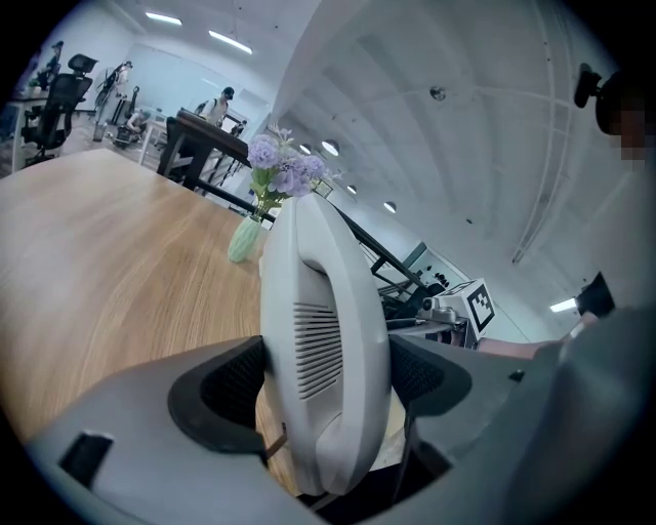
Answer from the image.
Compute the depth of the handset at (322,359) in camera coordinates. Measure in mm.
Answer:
96 mm
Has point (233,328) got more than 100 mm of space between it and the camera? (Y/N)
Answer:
Y
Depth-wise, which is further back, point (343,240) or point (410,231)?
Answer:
point (410,231)
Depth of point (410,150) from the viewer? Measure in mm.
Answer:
3092 mm
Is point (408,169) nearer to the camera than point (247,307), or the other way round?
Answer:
point (247,307)
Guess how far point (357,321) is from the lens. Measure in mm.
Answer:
84 mm
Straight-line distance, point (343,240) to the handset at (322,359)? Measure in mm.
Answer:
82 mm
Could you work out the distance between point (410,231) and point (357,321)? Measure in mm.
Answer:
6884 mm
